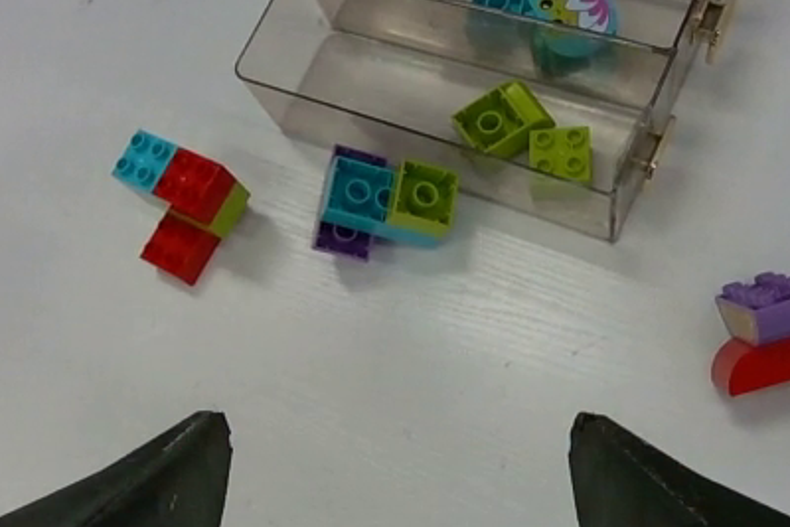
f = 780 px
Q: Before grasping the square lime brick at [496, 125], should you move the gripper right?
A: yes
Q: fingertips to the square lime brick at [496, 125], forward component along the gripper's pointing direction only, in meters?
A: 0.290 m
